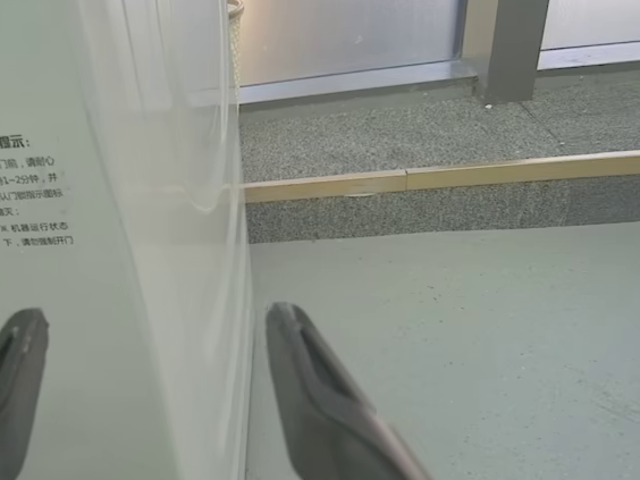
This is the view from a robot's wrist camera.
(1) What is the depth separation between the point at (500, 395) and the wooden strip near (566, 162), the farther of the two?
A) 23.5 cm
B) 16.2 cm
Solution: A) 23.5 cm
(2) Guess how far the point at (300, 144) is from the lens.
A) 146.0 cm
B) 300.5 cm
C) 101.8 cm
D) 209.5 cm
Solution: C) 101.8 cm
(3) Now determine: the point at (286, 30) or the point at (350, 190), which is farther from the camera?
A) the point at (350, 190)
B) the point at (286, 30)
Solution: B) the point at (286, 30)
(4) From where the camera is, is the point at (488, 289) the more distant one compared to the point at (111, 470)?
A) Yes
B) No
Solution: A) Yes
